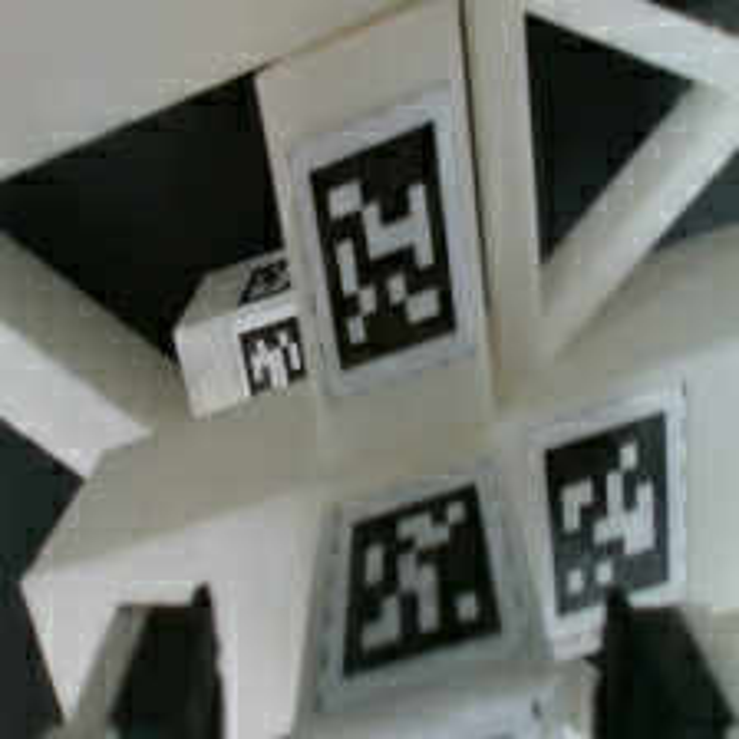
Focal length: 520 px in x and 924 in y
depth order the square tag at (377, 196) vs the small tagged block at (235, 341) - farther	small tagged block
